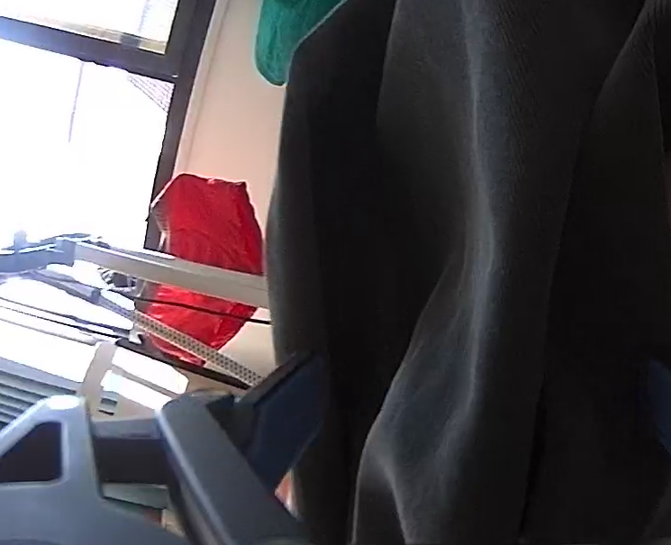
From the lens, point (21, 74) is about 1698 millimetres away.
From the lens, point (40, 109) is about 1754 millimetres away.
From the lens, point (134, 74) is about 1685 millimetres away.
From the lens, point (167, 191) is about 1336 millimetres away.
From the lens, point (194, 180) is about 1340 millimetres away.
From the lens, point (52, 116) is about 1767 millimetres away.
